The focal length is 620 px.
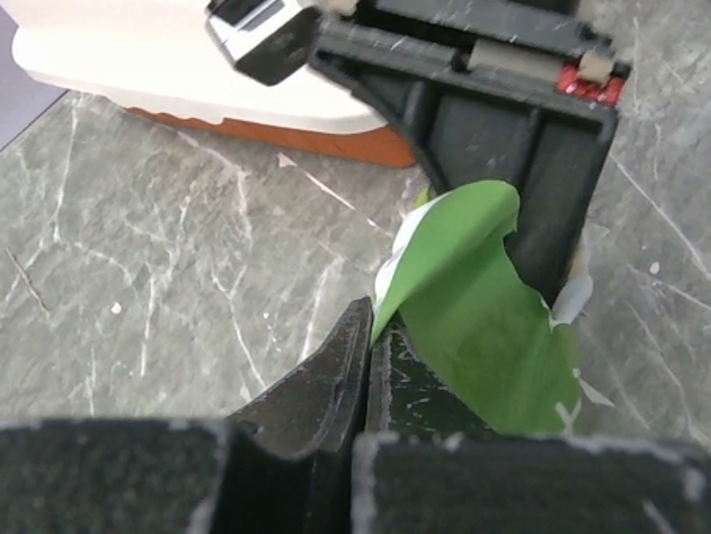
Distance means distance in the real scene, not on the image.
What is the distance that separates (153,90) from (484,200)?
1.131 ft

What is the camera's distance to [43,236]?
0.573 m

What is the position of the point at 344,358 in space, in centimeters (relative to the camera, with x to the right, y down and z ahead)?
(-0.2, 1.6, 10.7)

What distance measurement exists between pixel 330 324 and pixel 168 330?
132 millimetres

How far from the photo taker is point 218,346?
17.84 inches

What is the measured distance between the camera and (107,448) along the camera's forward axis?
0.035 metres

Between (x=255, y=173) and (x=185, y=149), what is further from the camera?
(x=185, y=149)

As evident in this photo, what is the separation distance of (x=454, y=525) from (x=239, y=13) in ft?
0.762

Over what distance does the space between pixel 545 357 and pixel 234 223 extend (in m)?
0.363

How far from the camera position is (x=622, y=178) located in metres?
0.398

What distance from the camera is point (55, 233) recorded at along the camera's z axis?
0.570 m

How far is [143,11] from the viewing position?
0.394 m

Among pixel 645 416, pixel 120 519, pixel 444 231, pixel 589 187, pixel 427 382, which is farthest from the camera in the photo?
pixel 645 416

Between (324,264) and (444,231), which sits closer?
(444,231)

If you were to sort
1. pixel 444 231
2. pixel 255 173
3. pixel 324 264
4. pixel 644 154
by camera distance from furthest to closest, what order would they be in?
pixel 255 173
pixel 324 264
pixel 644 154
pixel 444 231

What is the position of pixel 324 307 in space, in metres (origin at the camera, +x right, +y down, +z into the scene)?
(-0.021, 0.028, 0.436)

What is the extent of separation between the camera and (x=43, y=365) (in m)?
0.505

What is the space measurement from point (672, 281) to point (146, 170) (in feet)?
1.451

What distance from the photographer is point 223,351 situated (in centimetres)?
45.0

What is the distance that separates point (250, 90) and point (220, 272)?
15.4 cm

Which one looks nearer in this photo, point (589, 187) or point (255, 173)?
point (589, 187)

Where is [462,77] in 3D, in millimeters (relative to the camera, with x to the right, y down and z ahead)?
(33, -59, 188)

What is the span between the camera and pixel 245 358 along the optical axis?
44.1 centimetres
